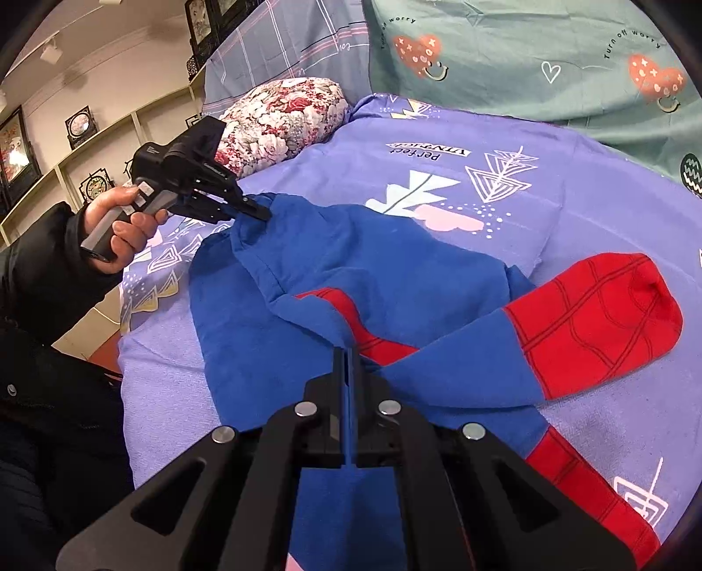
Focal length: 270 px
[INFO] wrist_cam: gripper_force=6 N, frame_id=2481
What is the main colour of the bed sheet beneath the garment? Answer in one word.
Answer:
Purple
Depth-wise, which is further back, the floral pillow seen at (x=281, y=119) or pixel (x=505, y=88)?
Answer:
The floral pillow seen at (x=281, y=119).
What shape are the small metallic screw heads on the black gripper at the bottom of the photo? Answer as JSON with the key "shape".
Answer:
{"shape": "round"}
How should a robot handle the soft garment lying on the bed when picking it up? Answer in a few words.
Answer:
Pinch a fold and lift gently.
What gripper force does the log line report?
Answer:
The log line reports a gripper force of 6 N.
